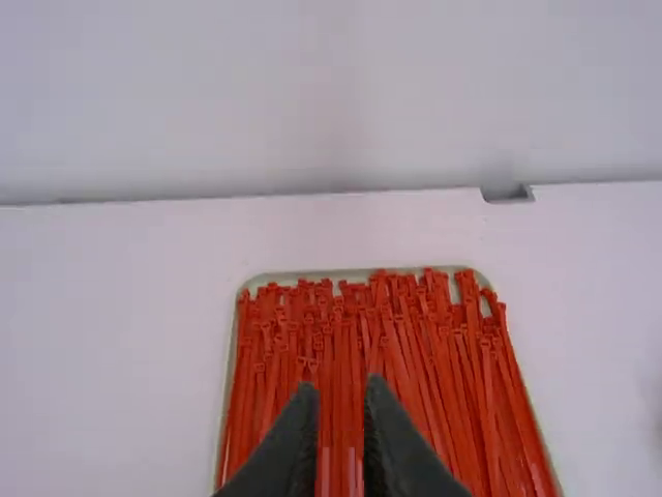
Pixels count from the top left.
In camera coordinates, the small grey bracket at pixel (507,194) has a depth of 0.529 m.
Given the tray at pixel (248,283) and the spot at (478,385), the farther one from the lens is the tray at pixel (248,283).
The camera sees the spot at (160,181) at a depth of 0.510 m.
